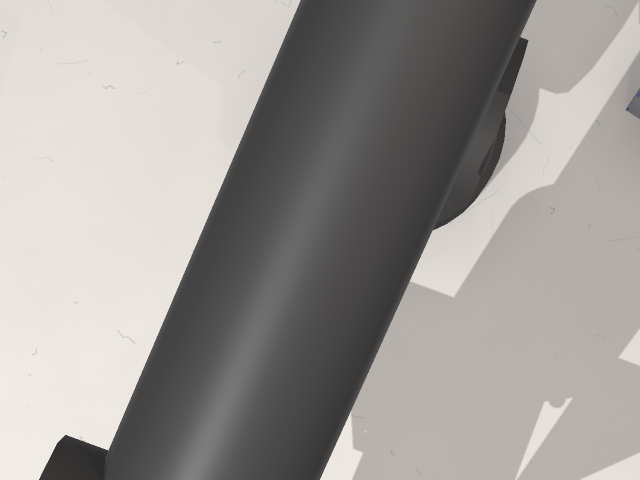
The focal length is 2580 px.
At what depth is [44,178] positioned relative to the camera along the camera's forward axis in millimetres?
1245

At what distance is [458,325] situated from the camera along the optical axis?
4.076 ft

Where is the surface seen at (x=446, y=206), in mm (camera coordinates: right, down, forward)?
(60, -16, 1214)

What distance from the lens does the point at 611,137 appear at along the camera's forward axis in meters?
1.257

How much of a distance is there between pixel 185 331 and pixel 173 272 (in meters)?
0.491

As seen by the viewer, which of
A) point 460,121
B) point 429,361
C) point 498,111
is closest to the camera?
point 460,121

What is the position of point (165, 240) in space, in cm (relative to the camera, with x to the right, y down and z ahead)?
(-7.4, 0.0, 124.3)

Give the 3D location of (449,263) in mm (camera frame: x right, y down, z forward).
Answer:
(63, 11, 1246)

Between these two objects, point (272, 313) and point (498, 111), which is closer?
point (272, 313)

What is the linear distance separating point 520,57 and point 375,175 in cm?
40.7

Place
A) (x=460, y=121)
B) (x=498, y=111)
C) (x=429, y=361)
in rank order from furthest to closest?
1. (x=429, y=361)
2. (x=498, y=111)
3. (x=460, y=121)

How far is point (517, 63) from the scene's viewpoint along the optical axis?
3.671 feet

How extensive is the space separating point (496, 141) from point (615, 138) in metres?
0.071

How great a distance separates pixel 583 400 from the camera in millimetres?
1240

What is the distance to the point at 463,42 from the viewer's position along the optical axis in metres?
0.718

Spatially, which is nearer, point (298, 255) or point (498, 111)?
point (298, 255)

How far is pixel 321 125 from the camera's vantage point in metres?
0.724

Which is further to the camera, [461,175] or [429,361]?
[429,361]

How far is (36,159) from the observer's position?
4.089 ft

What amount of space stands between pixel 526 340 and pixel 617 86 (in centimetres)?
13.3

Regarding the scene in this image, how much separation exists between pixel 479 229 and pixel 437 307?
4.3 cm

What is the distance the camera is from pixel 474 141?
111.2 cm

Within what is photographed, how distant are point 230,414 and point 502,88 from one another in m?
0.398
